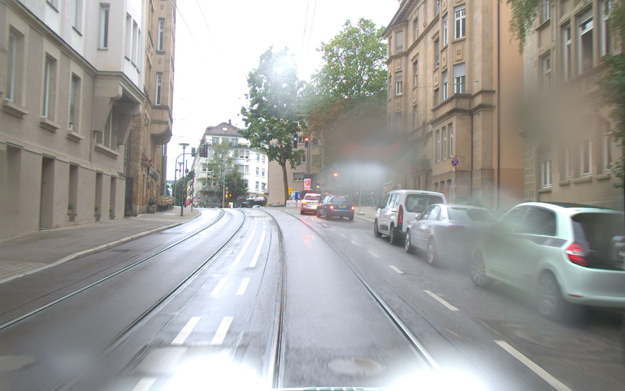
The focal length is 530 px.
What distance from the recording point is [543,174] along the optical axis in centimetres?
2271

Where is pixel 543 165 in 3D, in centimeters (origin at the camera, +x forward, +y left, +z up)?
(2272, -977, 113)

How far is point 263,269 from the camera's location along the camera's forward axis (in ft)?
33.9

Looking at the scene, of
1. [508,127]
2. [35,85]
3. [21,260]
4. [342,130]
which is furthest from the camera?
[342,130]

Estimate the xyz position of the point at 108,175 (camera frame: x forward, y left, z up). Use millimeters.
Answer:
(23013, 9159, 703)

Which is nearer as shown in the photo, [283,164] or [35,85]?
[35,85]

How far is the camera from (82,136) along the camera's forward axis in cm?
1952

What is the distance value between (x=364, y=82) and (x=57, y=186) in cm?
6063

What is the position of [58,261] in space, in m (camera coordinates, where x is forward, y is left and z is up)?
(10.91, 5.38, -1.37)

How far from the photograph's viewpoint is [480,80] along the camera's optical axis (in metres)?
29.1

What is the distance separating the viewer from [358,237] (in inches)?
745

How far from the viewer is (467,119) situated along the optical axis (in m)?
30.0

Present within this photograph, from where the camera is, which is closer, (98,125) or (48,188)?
(48,188)

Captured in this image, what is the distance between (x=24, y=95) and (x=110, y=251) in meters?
5.65

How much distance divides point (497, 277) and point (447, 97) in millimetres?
24527

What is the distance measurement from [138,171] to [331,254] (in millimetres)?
19236

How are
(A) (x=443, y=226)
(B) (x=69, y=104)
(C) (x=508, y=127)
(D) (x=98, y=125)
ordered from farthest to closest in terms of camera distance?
(C) (x=508, y=127) > (D) (x=98, y=125) > (B) (x=69, y=104) > (A) (x=443, y=226)

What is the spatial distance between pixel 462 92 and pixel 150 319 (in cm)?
2743

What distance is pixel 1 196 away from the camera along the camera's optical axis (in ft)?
45.6

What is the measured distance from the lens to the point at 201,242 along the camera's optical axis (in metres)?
15.5

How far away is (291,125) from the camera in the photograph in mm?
78087

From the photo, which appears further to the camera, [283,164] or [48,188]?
[283,164]

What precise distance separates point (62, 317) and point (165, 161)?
3943cm
